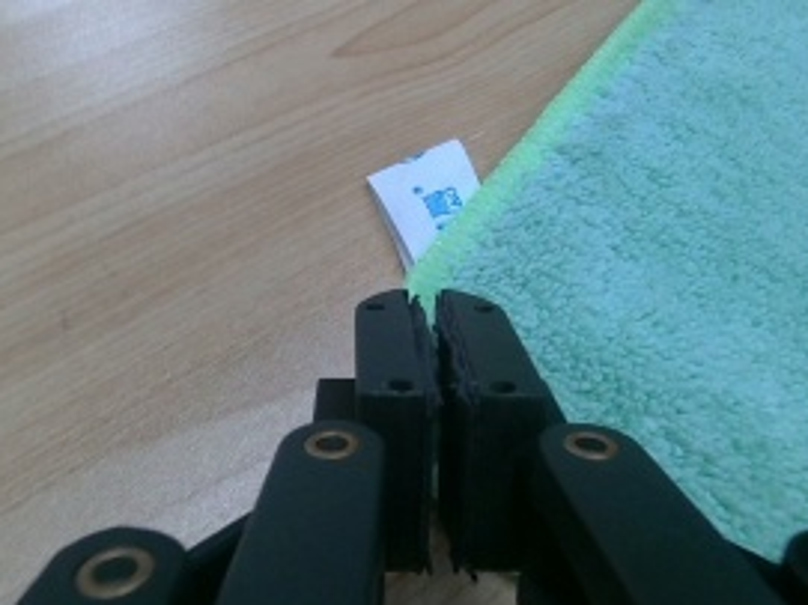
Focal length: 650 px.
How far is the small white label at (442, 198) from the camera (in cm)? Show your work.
True size ≈ 2.0 cm
Opposite edges: (388, 223), (478, 183)
Size in pixels = √((478 − 388)² + (223 − 183)²) = 98 px
Depth = focal length × true size / size in pixels = 650 × 2.0 / 98 = 13.3 cm
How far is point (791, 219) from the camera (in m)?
0.128
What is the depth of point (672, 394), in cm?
10.3
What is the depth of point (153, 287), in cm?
11.8
